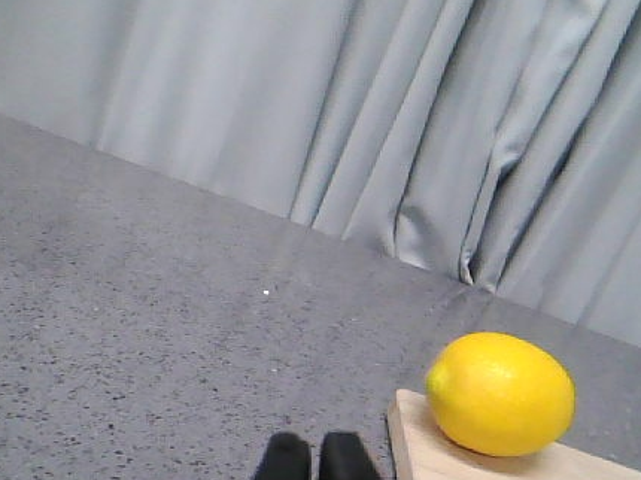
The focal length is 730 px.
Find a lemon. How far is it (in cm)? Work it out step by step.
Location: (503, 392)
Opposite edges: (427, 395), (576, 395)
Size in pixels = 576 - 427 = 149 px
Real size ≈ 8.0 cm
Distance from the camera = focal length * real size / size in pixels = 730 * 8.0 / 149 = 39.2 cm
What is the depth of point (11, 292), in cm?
40.4
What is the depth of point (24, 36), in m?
0.653
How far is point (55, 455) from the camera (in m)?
0.303
